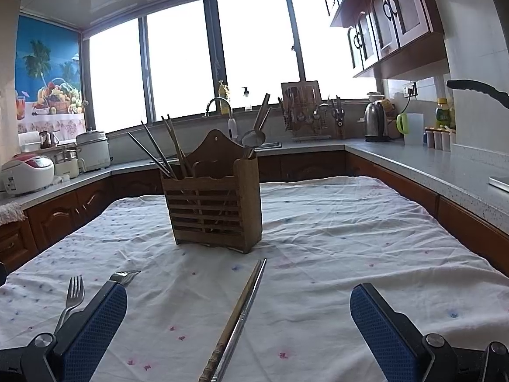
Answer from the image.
Using a heat-style depth colormap where near is light and far is dark, would the kettle at (375, 117) or the metal chopstick at (227, 353) be the lighter patch? Answer the kettle at (375, 117) or the metal chopstick at (227, 353).
The metal chopstick.

If someone pokes the right side of the kettle at (375, 117) from the camera's perspective, does it slide closer or farther with respect to the metal chopstick at (227, 353)?
Closer.

So that the arms' paths don't cross, which object should the right-hand arm in the image handle, the metal chopstick at (227, 353) or the kettle at (375, 117)?
The kettle.

Which is safer from a crop that removes the top part of the photo, the metal chopstick at (227, 353) or the kettle at (375, 117)?
The metal chopstick.

